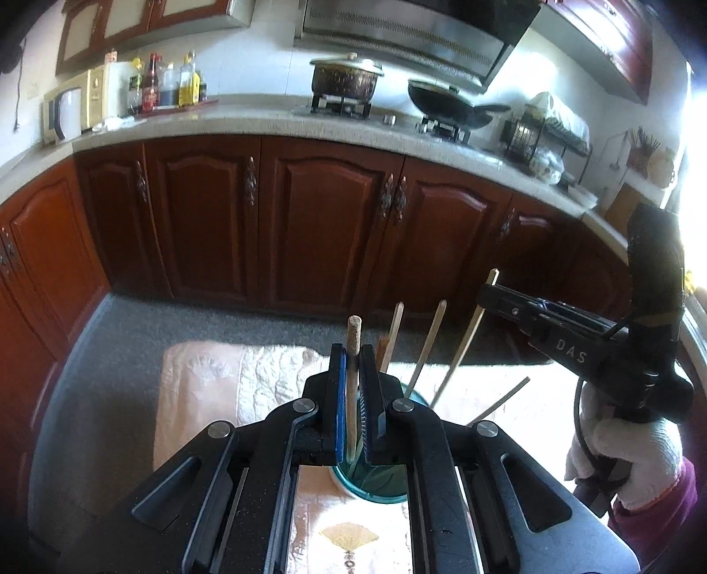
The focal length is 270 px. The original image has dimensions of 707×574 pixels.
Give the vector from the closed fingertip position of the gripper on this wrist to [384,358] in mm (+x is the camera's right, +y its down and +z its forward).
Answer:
(28, 21, 82)

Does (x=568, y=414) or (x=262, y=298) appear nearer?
(x=568, y=414)

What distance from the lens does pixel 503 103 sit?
0.944 metres

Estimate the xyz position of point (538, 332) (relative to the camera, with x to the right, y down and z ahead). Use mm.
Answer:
(98, 23, 116)

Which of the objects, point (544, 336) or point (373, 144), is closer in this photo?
point (544, 336)

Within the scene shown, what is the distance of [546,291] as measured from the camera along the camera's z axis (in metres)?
0.974

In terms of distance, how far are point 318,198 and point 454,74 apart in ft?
2.939

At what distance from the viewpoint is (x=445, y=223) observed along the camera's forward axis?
820 mm

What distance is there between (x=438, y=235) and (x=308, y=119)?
0.538 m

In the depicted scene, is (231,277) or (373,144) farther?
(231,277)

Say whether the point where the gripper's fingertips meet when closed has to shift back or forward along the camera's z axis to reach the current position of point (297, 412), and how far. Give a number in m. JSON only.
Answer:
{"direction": "back", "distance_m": 0.057}

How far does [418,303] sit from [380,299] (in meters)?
0.159

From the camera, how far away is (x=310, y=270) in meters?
0.930

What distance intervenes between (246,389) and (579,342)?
1.115 ft

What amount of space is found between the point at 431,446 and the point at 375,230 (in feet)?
2.649

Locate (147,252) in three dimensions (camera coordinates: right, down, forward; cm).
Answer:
(-76.1, -13.8, 81.6)

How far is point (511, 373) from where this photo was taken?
1.277 feet

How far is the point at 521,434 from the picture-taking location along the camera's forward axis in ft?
1.145

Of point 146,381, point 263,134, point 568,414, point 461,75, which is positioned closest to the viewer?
point 568,414

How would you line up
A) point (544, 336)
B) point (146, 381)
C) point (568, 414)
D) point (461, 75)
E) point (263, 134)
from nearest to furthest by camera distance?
point (544, 336)
point (568, 414)
point (263, 134)
point (146, 381)
point (461, 75)

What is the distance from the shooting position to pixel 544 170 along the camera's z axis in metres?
0.824

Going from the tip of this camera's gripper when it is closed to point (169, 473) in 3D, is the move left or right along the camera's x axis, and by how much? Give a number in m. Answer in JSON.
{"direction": "left", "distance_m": 0.044}

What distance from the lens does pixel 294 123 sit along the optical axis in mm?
589

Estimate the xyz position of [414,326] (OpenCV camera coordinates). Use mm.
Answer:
(283, 164, 1163)

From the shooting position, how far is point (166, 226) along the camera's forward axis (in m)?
0.760

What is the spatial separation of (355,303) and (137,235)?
0.883 metres

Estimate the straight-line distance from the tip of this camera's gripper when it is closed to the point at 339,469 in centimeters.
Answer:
14.3
